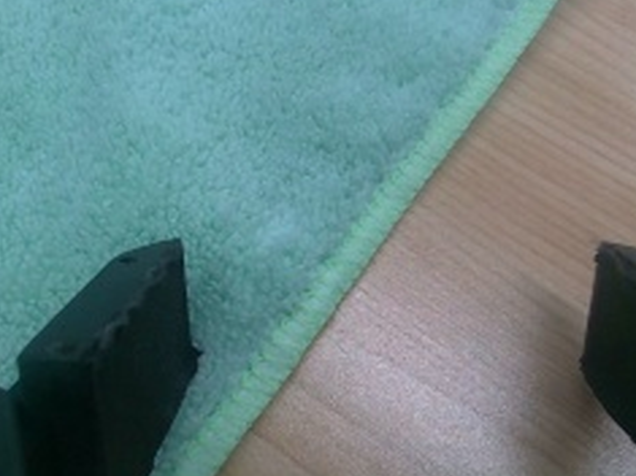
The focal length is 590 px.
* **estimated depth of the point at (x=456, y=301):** 11.0 centimetres.
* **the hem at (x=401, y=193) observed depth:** 11.9 centimetres.
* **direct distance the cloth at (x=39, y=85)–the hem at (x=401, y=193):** 8.3 centimetres.
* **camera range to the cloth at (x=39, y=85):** 13.1 centimetres.
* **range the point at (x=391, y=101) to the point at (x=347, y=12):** 2.7 centimetres.
